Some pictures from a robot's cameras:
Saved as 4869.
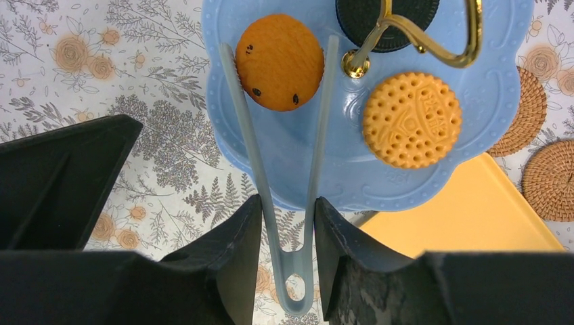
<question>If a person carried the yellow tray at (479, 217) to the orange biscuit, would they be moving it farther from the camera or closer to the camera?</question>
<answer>closer</answer>
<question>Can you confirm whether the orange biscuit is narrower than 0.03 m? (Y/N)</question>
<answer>N</answer>
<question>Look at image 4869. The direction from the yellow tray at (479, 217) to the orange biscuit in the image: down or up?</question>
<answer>up</answer>
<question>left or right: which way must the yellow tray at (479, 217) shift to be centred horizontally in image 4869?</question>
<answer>left</answer>
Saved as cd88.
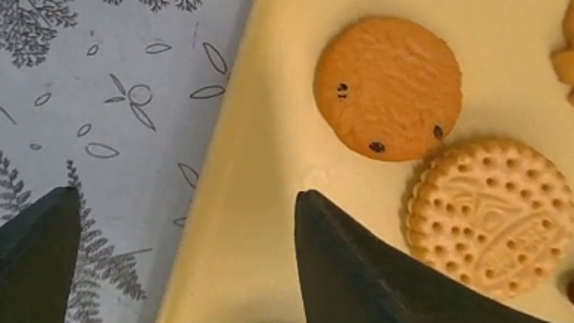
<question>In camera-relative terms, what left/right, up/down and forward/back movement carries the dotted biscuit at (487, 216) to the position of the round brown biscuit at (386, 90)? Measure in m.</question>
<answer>left: 0.030 m; up: 0.037 m; back: 0.001 m</answer>
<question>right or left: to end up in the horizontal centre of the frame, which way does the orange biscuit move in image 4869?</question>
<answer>left</answer>
